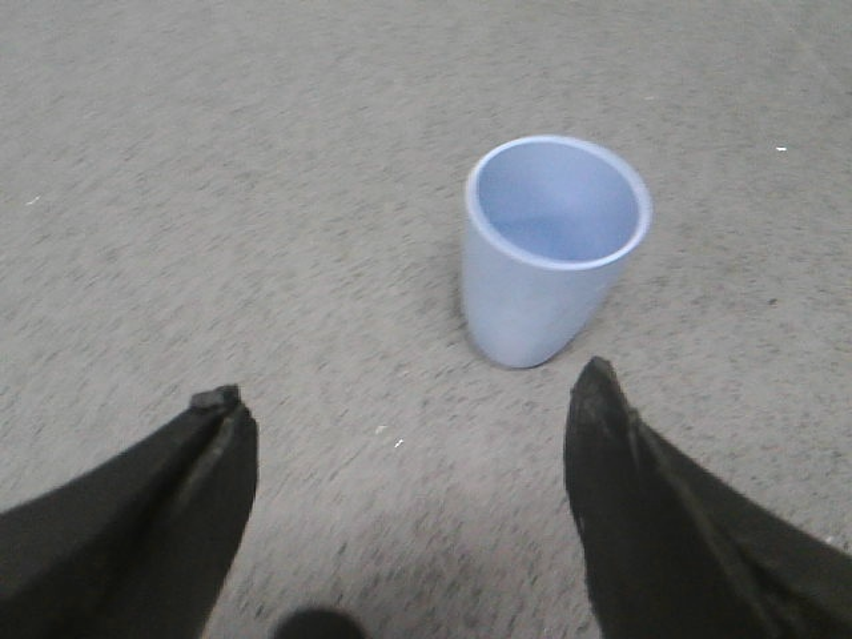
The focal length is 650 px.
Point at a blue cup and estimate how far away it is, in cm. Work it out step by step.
Location: (561, 209)
Endpoints: (471, 336), (596, 145)
Size in pixels = sqrt((596 - 471)**2 + (336 - 145)**2) = 228 px
Actual size ~ 11.7 cm
Distance = focal length * actual size / size in pixels = 650 * 11.7 / 228 = 33.4 cm
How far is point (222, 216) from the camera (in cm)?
41.2
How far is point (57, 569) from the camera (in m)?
0.062
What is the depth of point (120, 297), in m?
0.371
